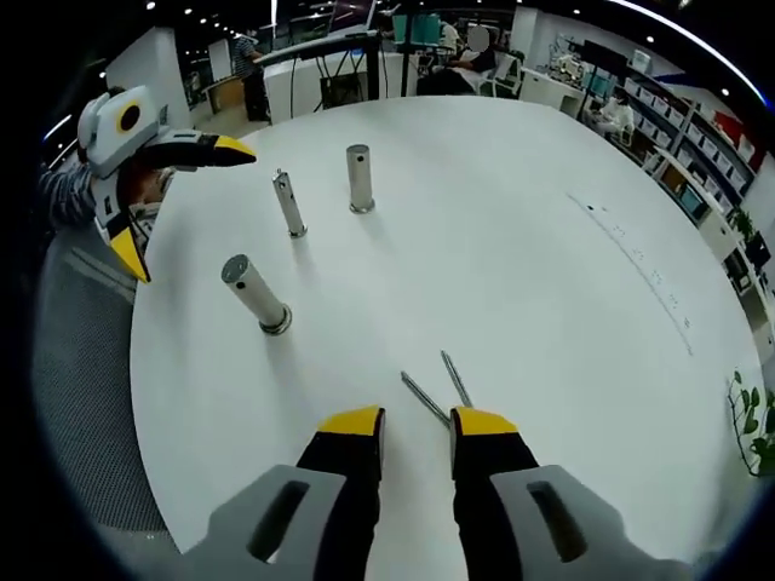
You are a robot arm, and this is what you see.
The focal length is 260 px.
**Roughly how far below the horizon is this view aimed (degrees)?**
57

